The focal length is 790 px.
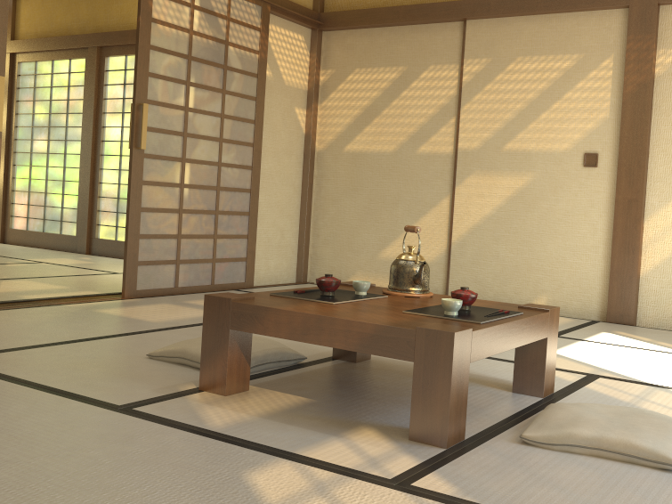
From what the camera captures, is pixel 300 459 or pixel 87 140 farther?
pixel 87 140

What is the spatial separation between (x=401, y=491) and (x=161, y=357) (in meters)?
1.65

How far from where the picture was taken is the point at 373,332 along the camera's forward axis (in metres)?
2.50

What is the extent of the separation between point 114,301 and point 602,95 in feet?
12.0

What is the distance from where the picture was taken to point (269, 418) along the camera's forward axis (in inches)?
102

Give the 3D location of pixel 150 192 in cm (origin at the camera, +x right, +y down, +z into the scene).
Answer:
(-125, -40, 538)

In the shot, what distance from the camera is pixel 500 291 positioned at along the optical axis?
6029 millimetres

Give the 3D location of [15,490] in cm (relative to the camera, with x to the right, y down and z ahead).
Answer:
(-74, 55, 187)

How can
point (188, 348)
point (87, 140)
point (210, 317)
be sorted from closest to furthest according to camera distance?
point (210, 317), point (188, 348), point (87, 140)

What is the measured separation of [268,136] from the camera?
652 centimetres

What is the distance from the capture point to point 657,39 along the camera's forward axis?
535 centimetres

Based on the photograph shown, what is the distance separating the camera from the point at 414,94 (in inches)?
254

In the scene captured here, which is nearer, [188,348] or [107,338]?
[188,348]

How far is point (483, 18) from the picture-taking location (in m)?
6.04

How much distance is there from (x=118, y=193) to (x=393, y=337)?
649 centimetres

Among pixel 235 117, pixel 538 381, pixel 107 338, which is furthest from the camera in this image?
pixel 235 117

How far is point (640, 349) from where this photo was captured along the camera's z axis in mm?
4405

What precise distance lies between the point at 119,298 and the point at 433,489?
3.62 metres

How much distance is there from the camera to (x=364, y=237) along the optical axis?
6728 millimetres

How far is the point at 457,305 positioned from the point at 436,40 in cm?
408

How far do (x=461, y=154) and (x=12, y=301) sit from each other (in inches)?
134

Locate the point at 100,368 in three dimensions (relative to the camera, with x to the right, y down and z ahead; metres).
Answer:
(-0.93, 0.46, 3.17)

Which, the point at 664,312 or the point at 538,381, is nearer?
the point at 538,381
